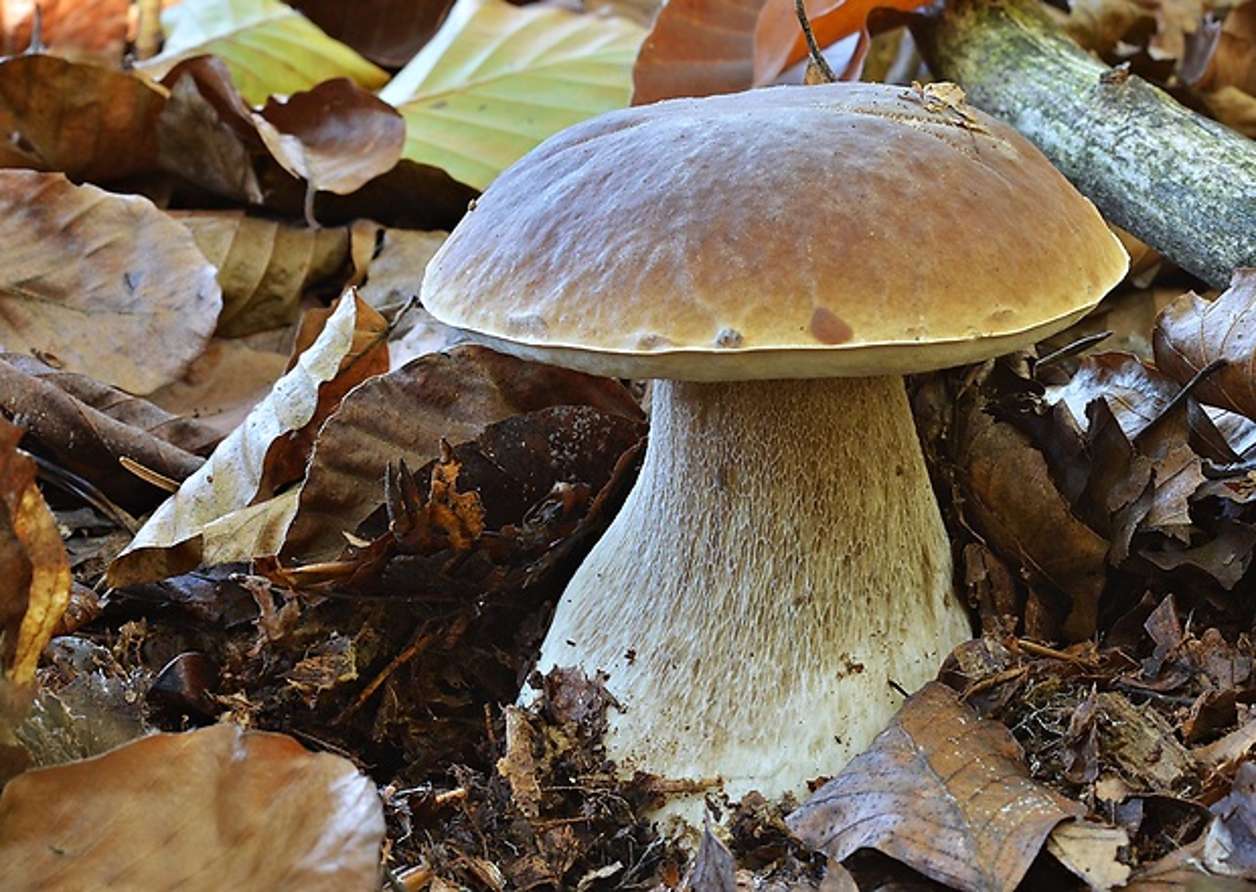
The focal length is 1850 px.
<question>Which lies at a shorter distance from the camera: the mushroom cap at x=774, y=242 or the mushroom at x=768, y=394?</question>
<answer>The mushroom cap.</answer>
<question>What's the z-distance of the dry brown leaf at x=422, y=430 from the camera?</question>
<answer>Approx. 36.7 centimeters.</answer>
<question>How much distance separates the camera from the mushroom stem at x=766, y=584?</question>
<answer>Approx. 32.2 centimeters.</answer>
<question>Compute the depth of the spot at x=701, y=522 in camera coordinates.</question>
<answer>Approx. 32.8 centimeters.</answer>
